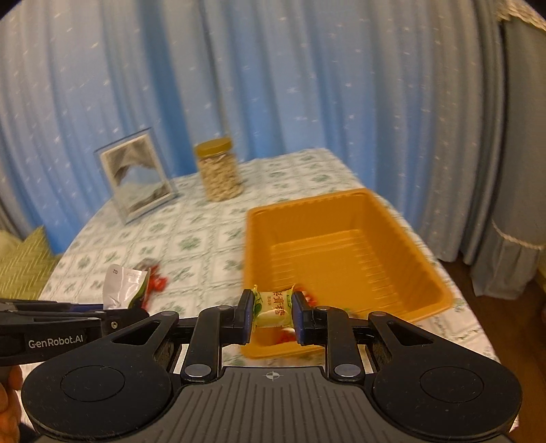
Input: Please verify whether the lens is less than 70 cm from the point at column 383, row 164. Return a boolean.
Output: False
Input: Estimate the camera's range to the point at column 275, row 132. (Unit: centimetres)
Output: 87.2 cm.
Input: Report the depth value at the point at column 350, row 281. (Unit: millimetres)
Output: 343 mm.
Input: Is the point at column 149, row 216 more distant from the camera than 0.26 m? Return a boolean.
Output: True
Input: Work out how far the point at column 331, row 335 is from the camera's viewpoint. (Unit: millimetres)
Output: 75 mm.
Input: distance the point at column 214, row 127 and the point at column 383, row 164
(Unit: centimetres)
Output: 67.0 cm.
